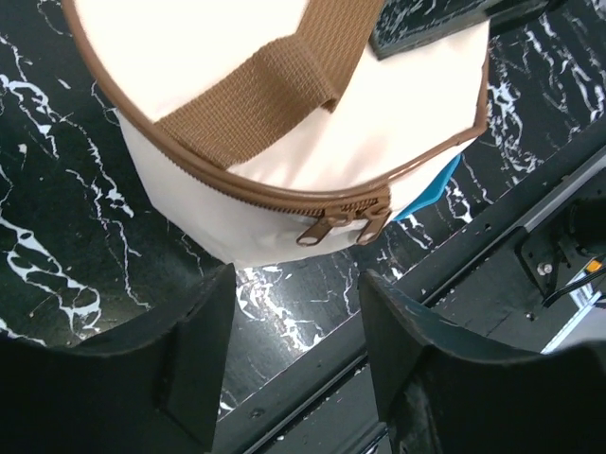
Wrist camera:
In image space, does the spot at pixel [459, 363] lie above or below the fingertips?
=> below
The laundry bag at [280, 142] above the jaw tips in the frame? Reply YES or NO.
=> YES
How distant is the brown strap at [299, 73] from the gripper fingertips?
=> 77 millimetres
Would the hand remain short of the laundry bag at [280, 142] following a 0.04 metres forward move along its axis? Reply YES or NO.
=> NO
